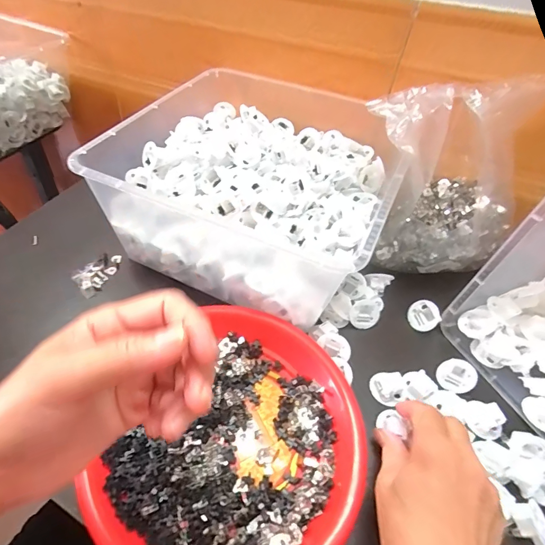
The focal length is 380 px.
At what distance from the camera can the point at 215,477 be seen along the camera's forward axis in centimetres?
29.7

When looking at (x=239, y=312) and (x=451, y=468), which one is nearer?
(x=451, y=468)

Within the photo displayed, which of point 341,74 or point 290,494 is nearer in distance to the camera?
point 290,494

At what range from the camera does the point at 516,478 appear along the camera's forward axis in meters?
0.331

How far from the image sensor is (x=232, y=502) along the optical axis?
0.951 feet

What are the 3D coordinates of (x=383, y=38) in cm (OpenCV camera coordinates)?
(12.4, -26.9, 44.0)

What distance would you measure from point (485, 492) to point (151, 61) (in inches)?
24.64

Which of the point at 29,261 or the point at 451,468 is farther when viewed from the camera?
the point at 29,261

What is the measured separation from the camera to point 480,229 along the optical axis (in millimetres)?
445

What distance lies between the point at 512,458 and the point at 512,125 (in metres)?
0.313

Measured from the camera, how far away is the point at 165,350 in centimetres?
16.6

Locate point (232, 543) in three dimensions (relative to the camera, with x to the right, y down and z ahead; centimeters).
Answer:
(-3.0, 19.3, 27.3)

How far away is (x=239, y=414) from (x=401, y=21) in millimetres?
440

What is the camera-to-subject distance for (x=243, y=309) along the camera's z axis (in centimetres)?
40.0

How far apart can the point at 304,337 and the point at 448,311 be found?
0.161 meters

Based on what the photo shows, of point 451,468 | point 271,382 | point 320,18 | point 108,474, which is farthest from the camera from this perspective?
point 320,18

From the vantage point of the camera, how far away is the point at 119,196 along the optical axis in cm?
40.7

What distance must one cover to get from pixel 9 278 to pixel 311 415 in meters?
0.407

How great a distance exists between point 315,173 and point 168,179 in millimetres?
171

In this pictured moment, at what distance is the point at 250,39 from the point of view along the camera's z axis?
484 millimetres

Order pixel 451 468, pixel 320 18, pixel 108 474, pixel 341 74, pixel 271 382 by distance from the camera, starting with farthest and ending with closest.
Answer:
pixel 341 74, pixel 320 18, pixel 271 382, pixel 108 474, pixel 451 468

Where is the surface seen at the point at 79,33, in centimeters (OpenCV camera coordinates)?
(-32.7, -40.4, 58.7)

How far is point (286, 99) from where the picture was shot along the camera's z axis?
51.0 centimetres
